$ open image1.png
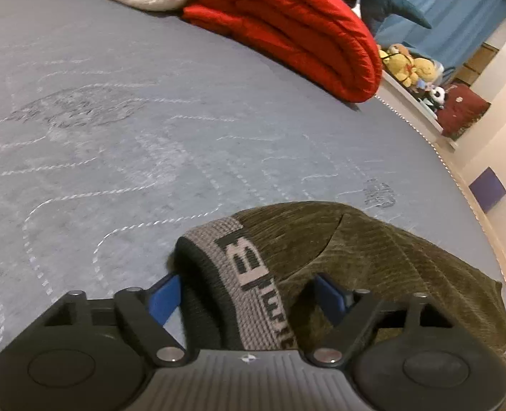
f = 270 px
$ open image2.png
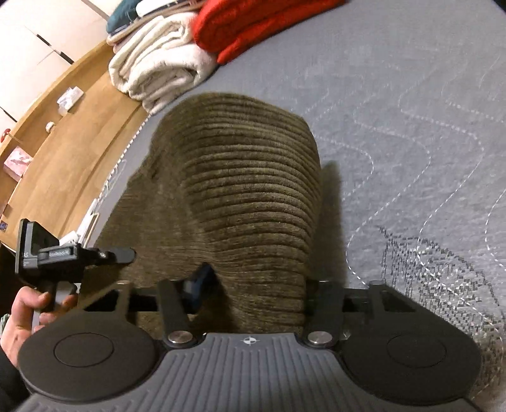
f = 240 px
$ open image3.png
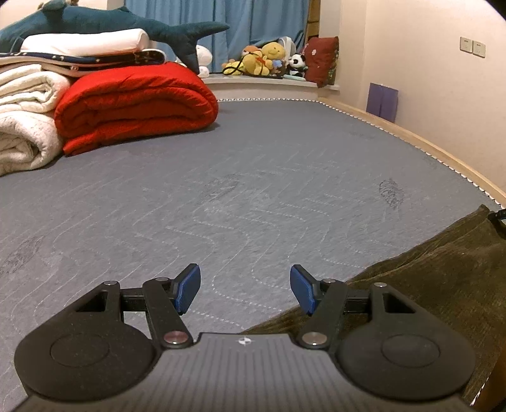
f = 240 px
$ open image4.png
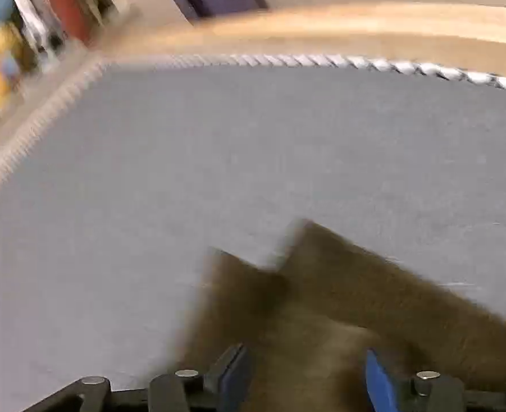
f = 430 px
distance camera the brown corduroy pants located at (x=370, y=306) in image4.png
297 millimeters
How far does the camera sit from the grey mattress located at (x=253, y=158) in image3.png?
627 millimeters
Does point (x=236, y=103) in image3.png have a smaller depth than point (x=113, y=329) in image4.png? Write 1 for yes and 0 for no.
0
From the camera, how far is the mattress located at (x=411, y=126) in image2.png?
210 millimeters
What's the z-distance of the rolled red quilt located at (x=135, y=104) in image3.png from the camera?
669 millimeters
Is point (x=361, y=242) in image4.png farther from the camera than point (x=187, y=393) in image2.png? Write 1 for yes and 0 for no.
1
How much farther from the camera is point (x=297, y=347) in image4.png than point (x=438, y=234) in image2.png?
151 millimeters
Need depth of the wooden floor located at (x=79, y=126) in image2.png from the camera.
926 millimeters
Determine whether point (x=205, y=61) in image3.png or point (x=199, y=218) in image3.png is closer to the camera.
Point (x=199, y=218) in image3.png
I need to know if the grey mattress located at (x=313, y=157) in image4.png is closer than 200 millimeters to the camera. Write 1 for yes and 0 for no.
0
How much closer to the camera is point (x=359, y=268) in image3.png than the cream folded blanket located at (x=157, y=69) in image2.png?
575 millimeters
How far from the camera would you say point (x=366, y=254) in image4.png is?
332 millimeters
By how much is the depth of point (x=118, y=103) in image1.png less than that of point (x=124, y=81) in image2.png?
824 millimeters
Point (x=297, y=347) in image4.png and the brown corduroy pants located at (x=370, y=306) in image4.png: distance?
62 millimeters
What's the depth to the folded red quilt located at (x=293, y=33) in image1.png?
607 millimeters
